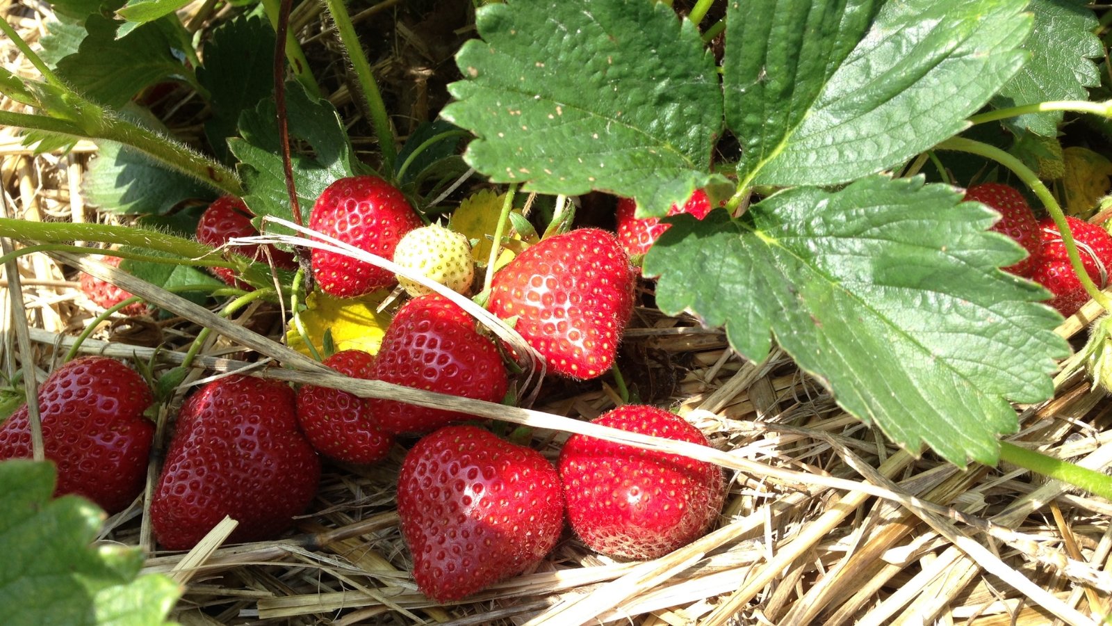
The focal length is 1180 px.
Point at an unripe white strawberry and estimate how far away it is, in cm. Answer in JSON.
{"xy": [436, 259], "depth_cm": 26.5}
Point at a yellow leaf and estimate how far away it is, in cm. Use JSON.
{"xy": [342, 323], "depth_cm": 29.3}
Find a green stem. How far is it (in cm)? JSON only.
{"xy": [498, 236], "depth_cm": 26.9}
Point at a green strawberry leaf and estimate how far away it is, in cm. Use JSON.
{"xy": [874, 303], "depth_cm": 22.5}
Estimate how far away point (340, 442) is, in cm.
26.7
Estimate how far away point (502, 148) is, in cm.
22.4
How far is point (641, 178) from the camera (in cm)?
23.1
